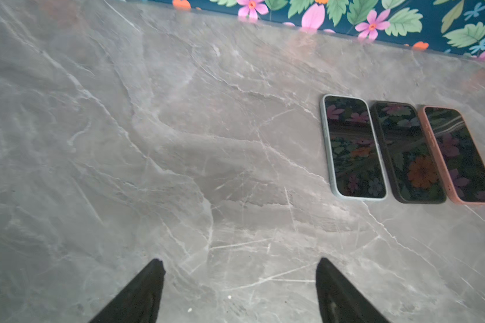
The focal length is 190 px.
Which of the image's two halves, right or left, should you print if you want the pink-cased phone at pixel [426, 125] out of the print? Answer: left
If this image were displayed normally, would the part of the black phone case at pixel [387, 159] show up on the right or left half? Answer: right
